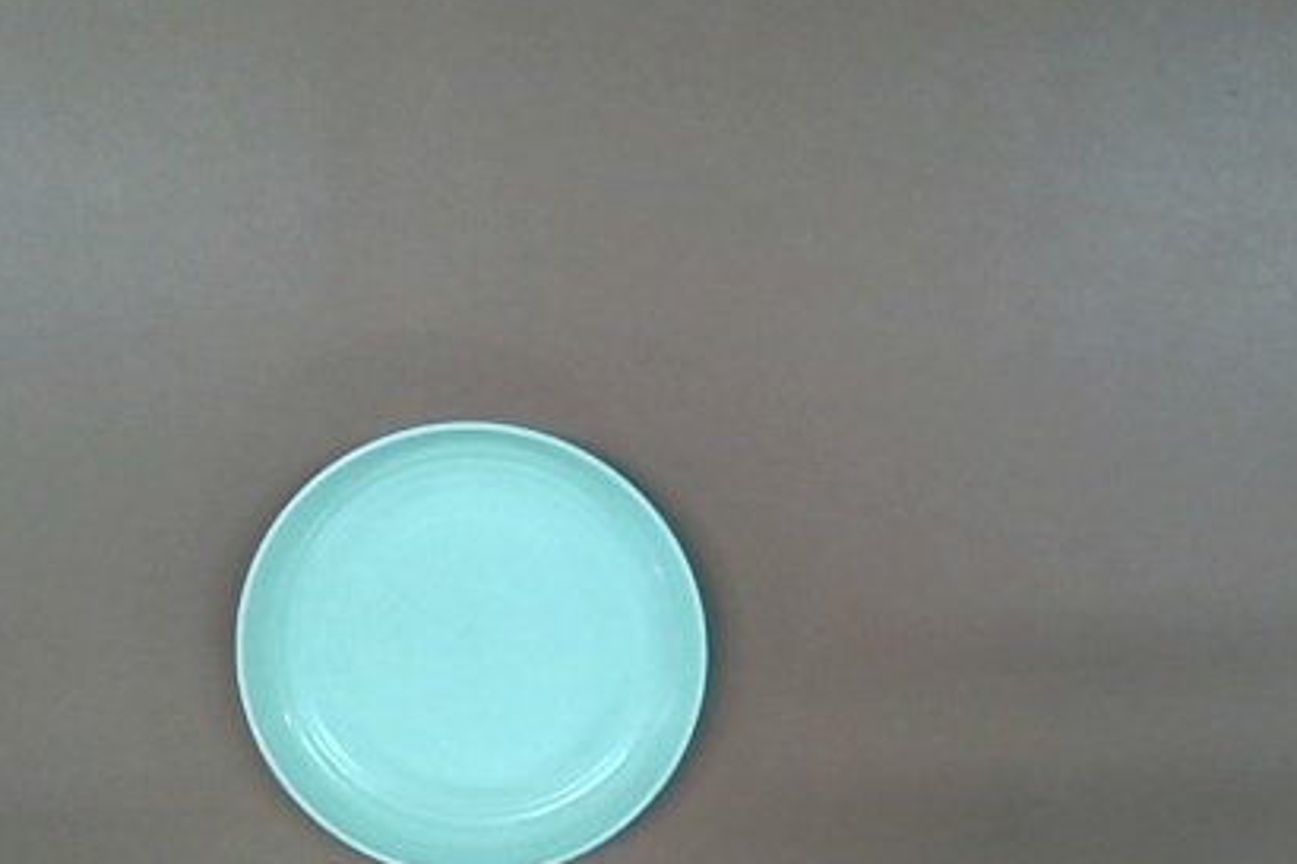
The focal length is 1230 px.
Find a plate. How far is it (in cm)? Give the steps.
Position in the image: (472, 637)
Opposite edges: (238, 650), (707, 650)
Span in pixels = 707 − 238 = 469 px
Actual span ≈ 19.8 cm
Distance = focal length × actual span ÷ span in pixels = 1230 × 19.8 ÷ 469 = 51.9 cm
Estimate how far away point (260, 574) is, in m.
0.511
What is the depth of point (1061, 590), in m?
0.542
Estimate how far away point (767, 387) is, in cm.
52.3
